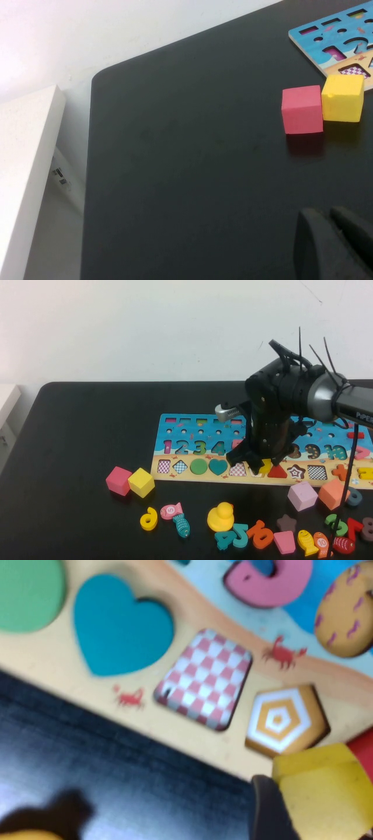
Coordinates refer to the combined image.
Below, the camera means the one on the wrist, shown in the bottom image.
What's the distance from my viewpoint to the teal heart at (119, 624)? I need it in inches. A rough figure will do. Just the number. 5
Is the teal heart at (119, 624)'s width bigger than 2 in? no
